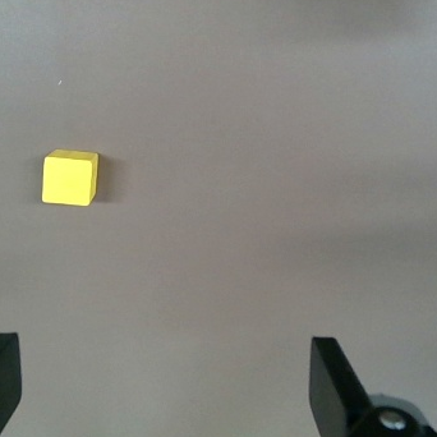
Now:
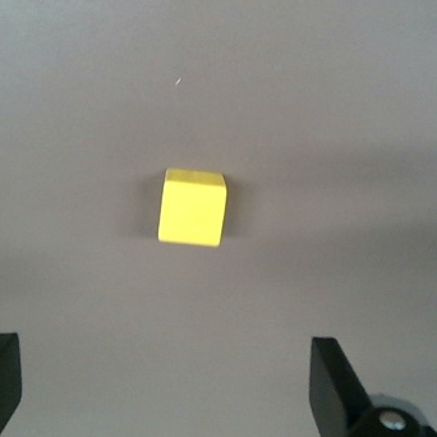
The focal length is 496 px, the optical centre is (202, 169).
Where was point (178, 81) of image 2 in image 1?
[60, 82]
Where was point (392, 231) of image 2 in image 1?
[233, 196]
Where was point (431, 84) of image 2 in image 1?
[253, 82]
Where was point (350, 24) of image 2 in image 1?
[188, 38]
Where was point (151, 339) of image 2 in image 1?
[50, 285]
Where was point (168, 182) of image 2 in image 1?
[48, 157]
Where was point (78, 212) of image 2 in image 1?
out of view
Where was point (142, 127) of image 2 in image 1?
[34, 117]
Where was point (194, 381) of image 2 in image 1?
[86, 319]
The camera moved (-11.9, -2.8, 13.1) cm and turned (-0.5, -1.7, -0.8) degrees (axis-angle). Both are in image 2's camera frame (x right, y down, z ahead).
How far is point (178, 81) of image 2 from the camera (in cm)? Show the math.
Same point in image 1: (60, 82)
Lens distortion: small
Corrected for the turn = (60, 82) rotated by (0.5, 1.7, 0.8) degrees = (77, 76)
Parallax in x = 77 − 178 = -101 px
Pixels from centre = 77 − 202 = -125 px
Depth = (focal length × move right − pixels from centre × move ahead) ÷ parallax = (496 × (-11.9) − (-125) × 13.1) ÷ (-101) = (-5902.4 − (-1637.5)) ÷ (-101) = -4264.9 ÷ (-101) = 42.2 cm
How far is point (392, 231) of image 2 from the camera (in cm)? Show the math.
Same point in image 1: (233, 196)
Lens distortion: small
Corrected for the turn = (233, 196) rotated by (0.5, 1.7, 0.8) degrees = (247, 192)
Parallax in x = 247 − 392 = -145 px
Pixels from centre = 247 − 202 = 45 px
Depth = (focal length × move right − pixels from centre × move ahead) ÷ parallax = (496 × (-11.9) − 45 × 13.1) ÷ (-145) = (-5902.4 − 589.5) ÷ (-145) = -6491.9 ÷ (-145) = 44.8 cm
